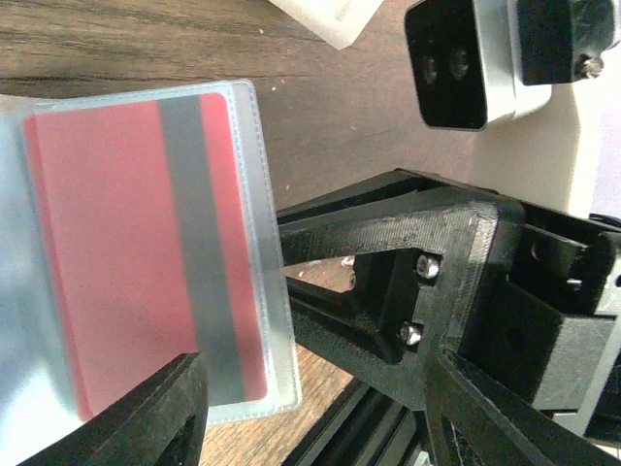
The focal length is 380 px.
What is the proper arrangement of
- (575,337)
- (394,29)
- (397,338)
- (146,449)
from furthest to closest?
(394,29) > (397,338) > (575,337) > (146,449)

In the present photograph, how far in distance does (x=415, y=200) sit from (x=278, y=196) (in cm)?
9.3

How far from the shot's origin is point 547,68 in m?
0.10

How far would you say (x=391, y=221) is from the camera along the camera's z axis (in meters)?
0.10

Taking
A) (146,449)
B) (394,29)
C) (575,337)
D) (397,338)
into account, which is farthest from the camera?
(394,29)

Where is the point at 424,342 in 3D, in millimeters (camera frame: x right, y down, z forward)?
(31, 30, 109)

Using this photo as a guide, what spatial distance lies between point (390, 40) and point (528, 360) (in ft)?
0.90

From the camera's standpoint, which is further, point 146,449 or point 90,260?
point 90,260

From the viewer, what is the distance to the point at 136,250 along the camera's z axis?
96mm

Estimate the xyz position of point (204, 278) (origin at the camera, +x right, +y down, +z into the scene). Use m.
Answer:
(-0.029, 0.011, 0.099)

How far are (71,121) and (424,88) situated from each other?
111 millimetres

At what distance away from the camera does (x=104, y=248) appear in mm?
96

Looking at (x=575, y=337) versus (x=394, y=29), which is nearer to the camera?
(x=575, y=337)

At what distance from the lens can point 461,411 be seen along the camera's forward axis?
7.3 cm

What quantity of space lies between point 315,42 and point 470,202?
0.538ft

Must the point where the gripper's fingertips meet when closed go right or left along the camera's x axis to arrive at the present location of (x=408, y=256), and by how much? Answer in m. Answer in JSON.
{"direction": "right", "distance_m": 0.027}

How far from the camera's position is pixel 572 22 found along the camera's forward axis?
91 mm

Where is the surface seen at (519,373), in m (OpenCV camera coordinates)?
(0.053, 0.035, 0.096)

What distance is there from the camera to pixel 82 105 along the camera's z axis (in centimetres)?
9.7

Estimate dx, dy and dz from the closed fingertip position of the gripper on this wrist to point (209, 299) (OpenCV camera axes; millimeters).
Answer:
(-28, -18, 4)

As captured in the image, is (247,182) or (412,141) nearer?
(247,182)

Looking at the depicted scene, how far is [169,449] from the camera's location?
0.08 metres

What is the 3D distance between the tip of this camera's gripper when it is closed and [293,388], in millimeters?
19

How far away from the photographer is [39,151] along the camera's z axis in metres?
0.10

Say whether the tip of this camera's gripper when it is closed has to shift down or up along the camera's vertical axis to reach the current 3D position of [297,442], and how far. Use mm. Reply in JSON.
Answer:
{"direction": "down", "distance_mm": 68}

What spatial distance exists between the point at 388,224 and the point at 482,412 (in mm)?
51
